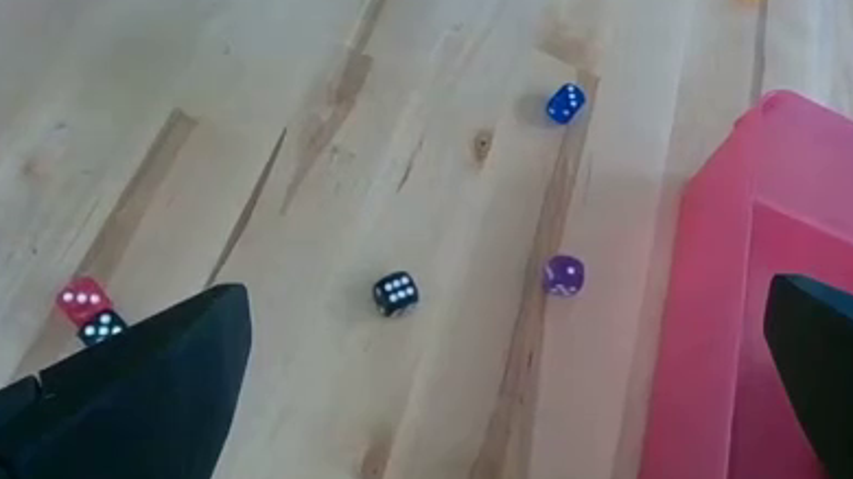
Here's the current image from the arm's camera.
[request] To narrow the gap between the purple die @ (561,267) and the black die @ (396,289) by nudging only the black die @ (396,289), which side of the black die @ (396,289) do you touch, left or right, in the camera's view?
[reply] left
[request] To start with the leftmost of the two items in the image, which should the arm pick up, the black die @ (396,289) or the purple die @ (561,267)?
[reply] the black die
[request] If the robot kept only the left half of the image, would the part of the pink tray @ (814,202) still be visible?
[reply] no
